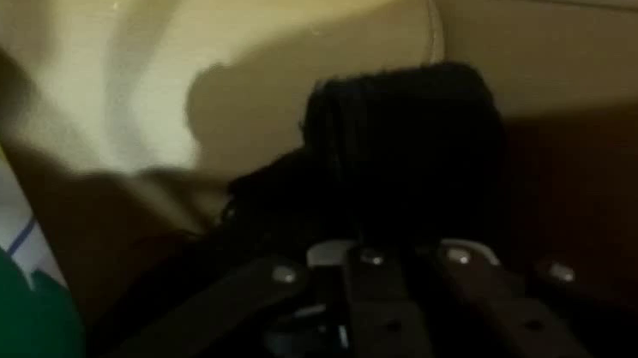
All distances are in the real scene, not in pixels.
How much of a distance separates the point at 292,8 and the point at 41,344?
13.1cm

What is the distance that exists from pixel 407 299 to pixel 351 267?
0.017 meters

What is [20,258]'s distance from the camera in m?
0.166

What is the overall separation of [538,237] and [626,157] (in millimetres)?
33

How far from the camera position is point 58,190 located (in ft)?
0.596

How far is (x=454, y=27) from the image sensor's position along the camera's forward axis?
0.802ft

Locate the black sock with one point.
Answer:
(405,142)

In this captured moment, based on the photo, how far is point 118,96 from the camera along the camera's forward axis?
18.7 cm

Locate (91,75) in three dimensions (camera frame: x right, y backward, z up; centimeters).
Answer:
(-6.8, -18.2, 3.1)

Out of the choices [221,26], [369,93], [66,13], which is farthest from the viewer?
[221,26]

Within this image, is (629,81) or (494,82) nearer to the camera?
(629,81)

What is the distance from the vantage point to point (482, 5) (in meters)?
0.232

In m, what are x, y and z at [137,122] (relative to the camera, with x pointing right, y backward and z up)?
(-0.056, -0.190, 0.017)

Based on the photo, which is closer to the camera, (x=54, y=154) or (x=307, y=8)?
(x=54, y=154)

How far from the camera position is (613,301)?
11.6 centimetres

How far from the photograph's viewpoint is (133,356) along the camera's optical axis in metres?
0.095

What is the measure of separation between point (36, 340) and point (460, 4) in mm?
190

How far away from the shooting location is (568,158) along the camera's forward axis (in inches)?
6.94
